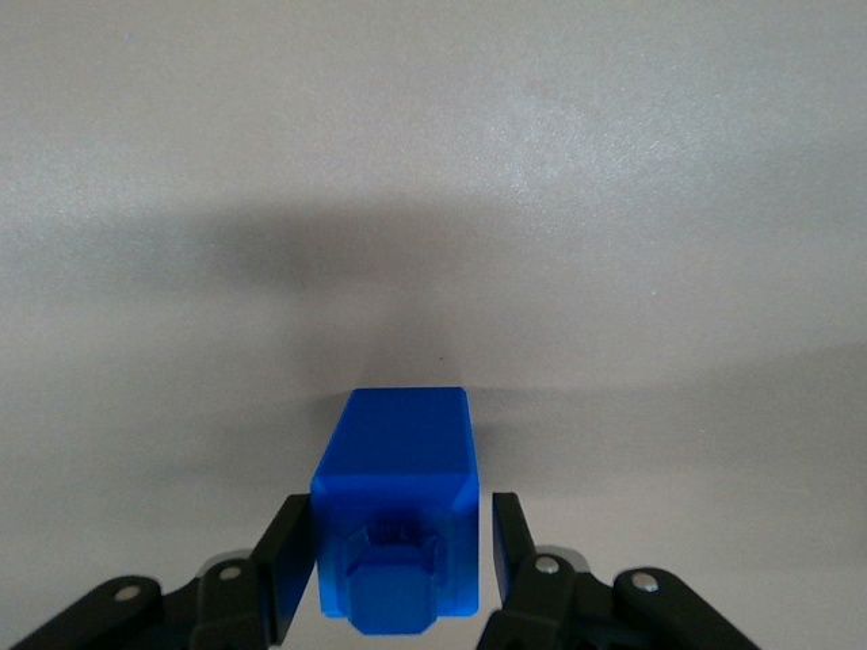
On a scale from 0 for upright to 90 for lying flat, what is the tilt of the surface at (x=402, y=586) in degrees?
88°.

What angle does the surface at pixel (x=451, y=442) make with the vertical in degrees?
0°.

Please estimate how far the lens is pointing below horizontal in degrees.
77°.

